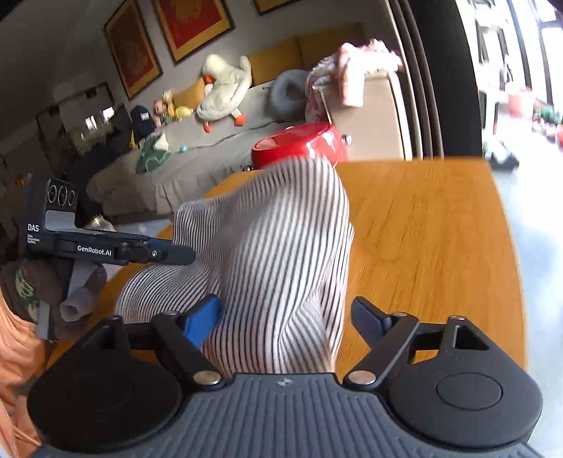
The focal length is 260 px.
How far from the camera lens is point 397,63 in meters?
0.73

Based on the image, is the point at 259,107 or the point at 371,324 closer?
the point at 371,324

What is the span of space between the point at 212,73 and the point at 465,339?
2141mm

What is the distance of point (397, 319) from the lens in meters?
0.09

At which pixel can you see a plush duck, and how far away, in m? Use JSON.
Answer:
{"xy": [225, 88], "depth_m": 1.604}

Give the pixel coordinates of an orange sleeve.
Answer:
[14,352]

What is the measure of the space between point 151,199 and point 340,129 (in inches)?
51.92

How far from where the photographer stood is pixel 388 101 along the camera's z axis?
0.69 meters

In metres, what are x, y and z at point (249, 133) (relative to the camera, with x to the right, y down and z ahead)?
(-0.186, -0.558, 1.461)

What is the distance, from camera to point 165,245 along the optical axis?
0.22 m

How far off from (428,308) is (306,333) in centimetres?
11.4

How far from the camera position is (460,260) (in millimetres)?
196

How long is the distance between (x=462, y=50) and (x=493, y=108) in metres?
0.53

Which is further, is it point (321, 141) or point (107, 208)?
point (107, 208)

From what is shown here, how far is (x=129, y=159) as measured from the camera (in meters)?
2.17

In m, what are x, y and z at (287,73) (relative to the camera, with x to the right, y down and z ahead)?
(0.031, -0.878, 1.301)

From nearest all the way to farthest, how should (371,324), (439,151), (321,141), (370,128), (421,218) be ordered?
(371,324), (421,218), (321,141), (370,128), (439,151)

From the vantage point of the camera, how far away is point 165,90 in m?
2.07

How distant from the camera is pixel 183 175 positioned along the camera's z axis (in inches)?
53.02
